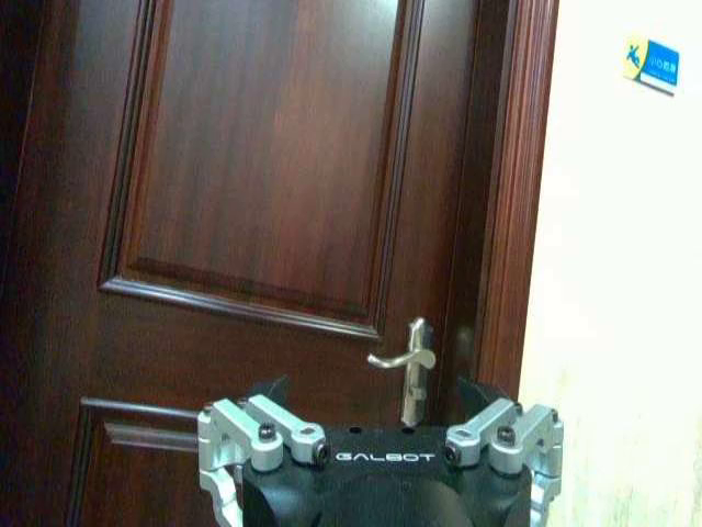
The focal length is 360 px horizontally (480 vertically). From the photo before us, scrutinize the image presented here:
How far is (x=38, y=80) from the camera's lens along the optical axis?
20.20 inches

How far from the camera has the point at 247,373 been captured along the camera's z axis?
571 mm

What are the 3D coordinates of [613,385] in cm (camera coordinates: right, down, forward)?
(44.3, 15.2, 60.4)

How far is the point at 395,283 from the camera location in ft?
2.057

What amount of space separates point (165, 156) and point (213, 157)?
0.070m

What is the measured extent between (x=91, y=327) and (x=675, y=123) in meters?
1.005

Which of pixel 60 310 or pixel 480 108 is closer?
pixel 60 310

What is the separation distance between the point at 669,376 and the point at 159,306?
865 mm

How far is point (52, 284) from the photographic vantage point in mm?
516

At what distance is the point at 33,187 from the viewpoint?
0.510 meters

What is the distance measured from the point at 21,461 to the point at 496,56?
0.866m

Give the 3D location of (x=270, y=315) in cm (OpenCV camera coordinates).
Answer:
(-13.5, 5.9, 57.9)

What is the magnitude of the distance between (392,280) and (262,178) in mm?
253

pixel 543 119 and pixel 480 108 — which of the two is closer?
pixel 543 119

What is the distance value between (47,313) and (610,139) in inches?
35.92

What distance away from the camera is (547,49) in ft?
1.850

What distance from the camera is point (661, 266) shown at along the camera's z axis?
2.060ft

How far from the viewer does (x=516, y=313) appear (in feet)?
1.795

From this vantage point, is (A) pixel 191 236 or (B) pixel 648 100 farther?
(B) pixel 648 100

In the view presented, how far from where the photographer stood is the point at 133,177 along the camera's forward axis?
53.9 cm

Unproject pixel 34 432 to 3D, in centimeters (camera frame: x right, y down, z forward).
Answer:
(-45.7, 17.7, 51.1)
